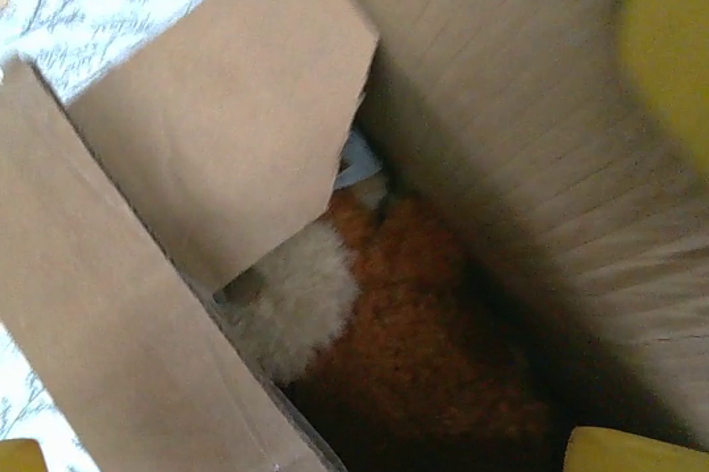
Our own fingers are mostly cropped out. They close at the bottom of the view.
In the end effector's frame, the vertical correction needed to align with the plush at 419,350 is 0.042 metres down.
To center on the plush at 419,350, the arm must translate right.
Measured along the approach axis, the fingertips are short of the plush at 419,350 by 0.096 metres.
